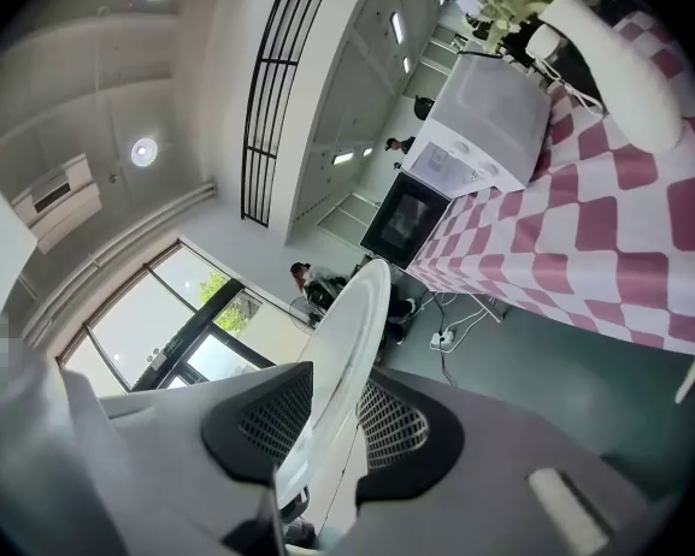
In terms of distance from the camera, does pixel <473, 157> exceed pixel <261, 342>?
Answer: No.
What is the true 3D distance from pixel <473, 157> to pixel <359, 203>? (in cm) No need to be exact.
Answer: 593 centimeters.
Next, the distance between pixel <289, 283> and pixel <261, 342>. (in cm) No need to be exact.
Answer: 117 centimeters.
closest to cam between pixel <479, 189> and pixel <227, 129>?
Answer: Pixel <479, 189>.
